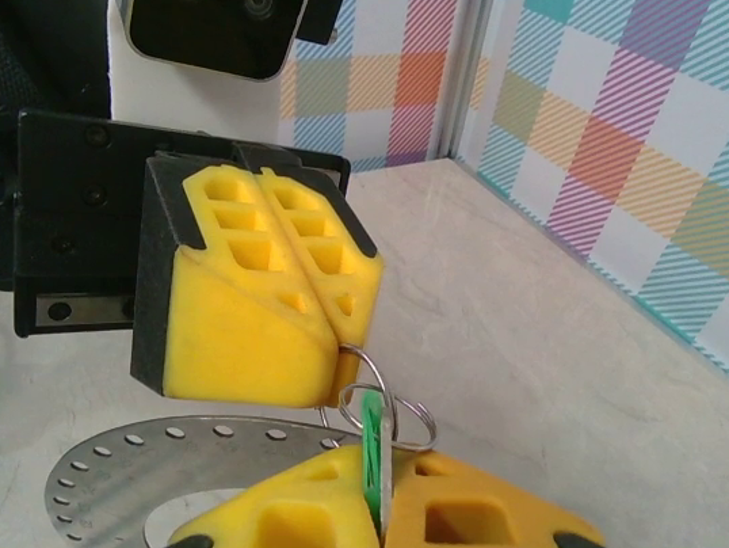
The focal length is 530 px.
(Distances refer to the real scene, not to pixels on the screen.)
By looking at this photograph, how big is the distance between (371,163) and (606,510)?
654 millimetres

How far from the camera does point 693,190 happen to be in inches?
23.77

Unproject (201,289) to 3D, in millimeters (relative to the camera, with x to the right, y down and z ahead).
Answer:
(-31, 3, 101)

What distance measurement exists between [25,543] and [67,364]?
0.548 feet

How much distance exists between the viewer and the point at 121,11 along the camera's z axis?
13.5 cm

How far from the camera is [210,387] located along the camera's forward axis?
0.346 ft

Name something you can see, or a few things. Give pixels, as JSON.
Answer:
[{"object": "keyring", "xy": [376, 452]}]

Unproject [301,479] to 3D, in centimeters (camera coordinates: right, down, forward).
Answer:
(-0.9, 3.0, 7.8)

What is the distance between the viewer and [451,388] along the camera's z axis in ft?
1.733

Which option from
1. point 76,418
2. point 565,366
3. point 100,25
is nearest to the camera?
point 100,25

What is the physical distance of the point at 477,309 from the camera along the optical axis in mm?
624

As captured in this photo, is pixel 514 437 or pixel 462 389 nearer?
pixel 514 437

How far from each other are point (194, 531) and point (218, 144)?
117 millimetres

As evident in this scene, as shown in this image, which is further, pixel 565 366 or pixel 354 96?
pixel 354 96

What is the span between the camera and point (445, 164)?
900 millimetres

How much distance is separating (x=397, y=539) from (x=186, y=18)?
0.428 feet

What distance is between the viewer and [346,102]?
0.829 metres

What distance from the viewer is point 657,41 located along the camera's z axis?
23.72 inches
